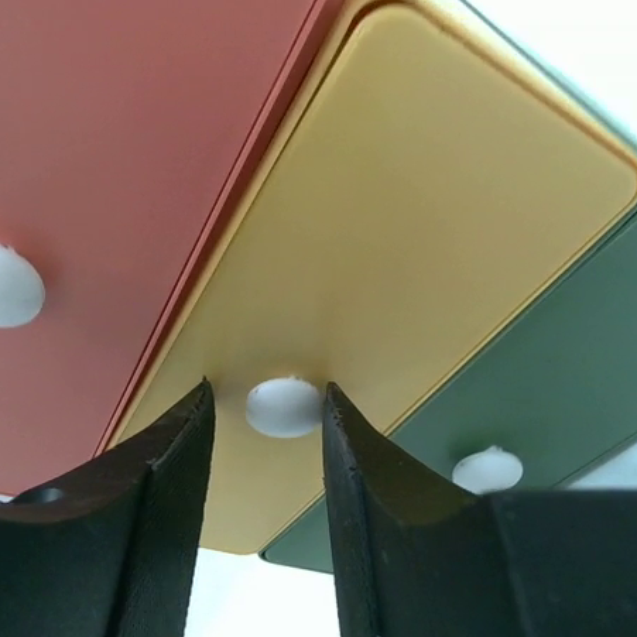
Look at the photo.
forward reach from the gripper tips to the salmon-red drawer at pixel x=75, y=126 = 0.4 inches.
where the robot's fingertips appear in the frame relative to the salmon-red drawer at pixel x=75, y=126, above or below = Below.
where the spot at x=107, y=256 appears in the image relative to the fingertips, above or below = Above.
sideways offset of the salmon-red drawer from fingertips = 1.3 inches left.
